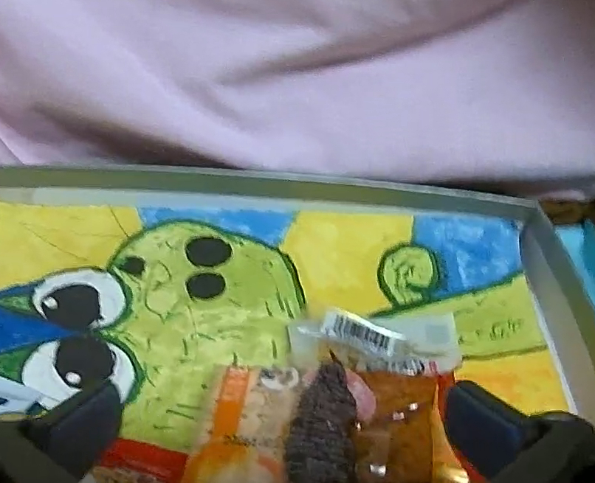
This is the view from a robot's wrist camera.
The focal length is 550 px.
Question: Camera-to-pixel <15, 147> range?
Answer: Looks like 29.3 cm.

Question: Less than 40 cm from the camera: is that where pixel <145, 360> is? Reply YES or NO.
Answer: YES

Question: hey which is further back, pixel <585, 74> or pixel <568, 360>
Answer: Probably pixel <585, 74>.

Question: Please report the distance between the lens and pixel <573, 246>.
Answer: Roughly 33.0 cm.

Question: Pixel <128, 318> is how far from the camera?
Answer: It's 25.3 cm away.

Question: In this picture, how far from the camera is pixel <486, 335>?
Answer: It's about 26.3 cm away.

